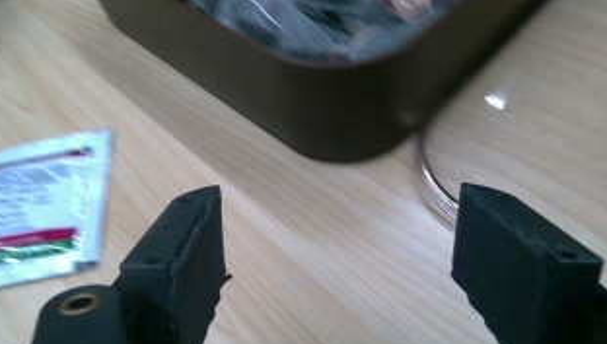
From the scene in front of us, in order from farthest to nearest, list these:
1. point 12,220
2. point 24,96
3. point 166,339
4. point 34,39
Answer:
point 34,39
point 24,96
point 12,220
point 166,339

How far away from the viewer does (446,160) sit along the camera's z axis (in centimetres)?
20.2

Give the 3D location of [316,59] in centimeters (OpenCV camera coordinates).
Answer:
(0.6, -5.0, 18.9)

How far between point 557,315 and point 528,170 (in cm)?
14.1

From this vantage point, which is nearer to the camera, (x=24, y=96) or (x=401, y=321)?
(x=401, y=321)

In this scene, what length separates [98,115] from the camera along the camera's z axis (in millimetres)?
250

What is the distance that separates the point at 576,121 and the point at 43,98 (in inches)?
11.92

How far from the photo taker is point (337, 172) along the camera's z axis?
0.206 meters

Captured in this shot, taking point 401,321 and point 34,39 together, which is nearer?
point 401,321

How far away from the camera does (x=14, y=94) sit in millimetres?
273

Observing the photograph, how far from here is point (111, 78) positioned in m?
0.267

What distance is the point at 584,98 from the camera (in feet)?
0.692

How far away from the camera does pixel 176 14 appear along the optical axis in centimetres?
20.4

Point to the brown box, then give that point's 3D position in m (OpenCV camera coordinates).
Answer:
(321, 98), at (0.007, -0.030, 0.171)

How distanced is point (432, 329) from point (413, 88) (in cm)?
10.0

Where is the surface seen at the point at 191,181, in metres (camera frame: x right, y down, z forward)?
(-0.056, 0.005, 0.214)

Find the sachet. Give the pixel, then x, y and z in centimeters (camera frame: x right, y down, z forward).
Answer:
[30,208], at (-14.0, 1.9, 21.5)

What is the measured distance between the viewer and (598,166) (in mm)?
189

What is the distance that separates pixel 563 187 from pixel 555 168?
0.034 ft
